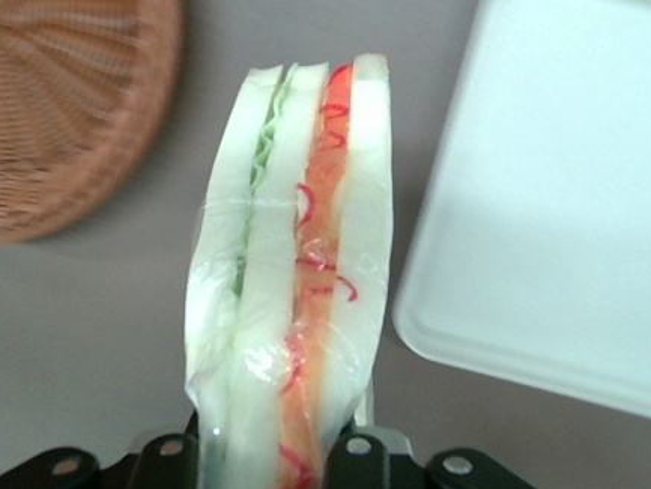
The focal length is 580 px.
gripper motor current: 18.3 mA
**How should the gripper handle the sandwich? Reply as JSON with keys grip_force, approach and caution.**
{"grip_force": "low", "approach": "close slowly on the two outer bread faces", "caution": "soft and easily crushed, and the clear wrap may slip"}

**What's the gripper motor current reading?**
18.3 mA

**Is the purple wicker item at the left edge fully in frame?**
It's brown, not purple, and it's cut off.

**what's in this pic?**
A gripper at the bottom edge has a clear-wrapped sandwich with green and orange-red fillings, above a grey surface with a round woven brown item on the left and a pale tray-like object on the right.

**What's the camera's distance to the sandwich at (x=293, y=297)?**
12.9cm

